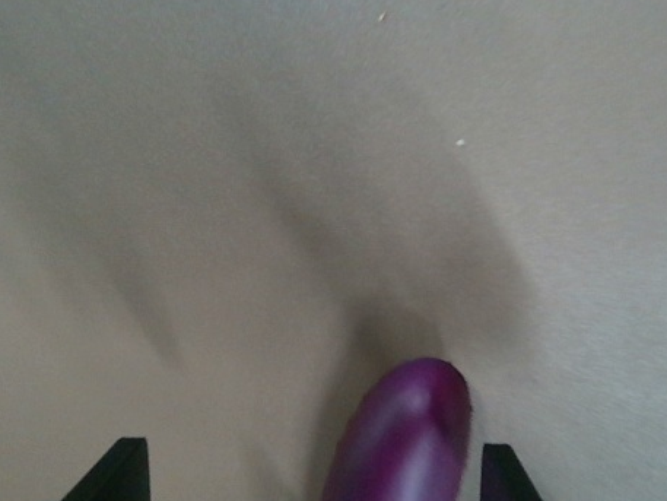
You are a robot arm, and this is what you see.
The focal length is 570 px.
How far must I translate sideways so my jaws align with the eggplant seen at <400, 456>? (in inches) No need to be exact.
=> right 1
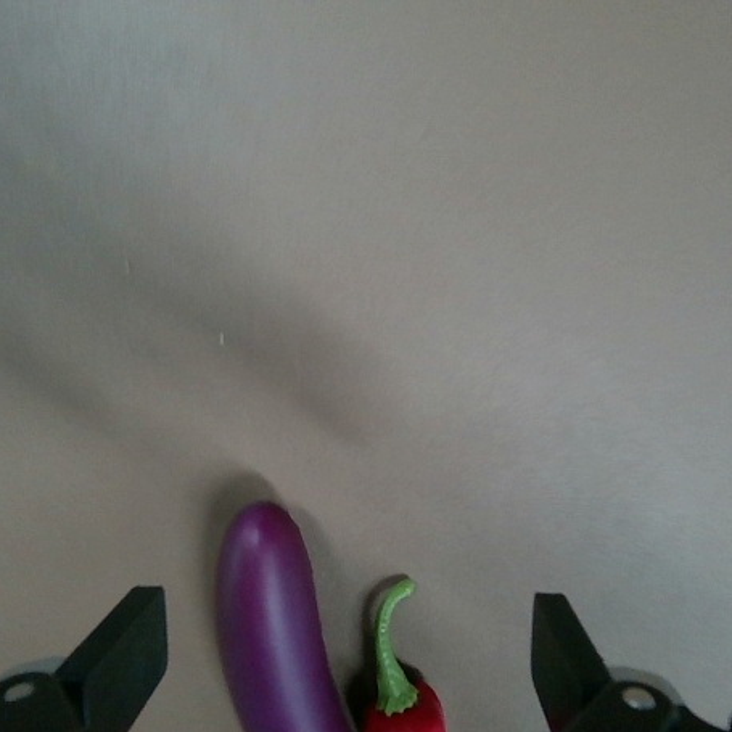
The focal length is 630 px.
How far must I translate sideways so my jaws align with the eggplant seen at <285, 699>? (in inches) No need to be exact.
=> left 1
